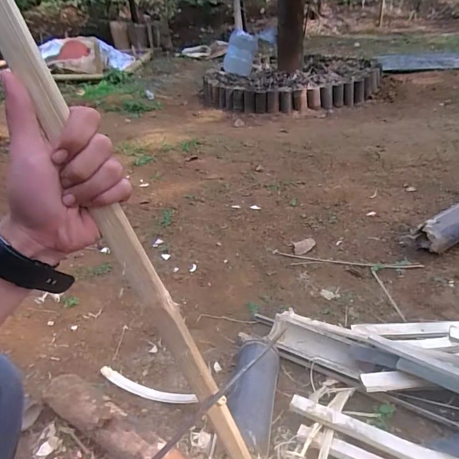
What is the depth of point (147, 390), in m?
0.79
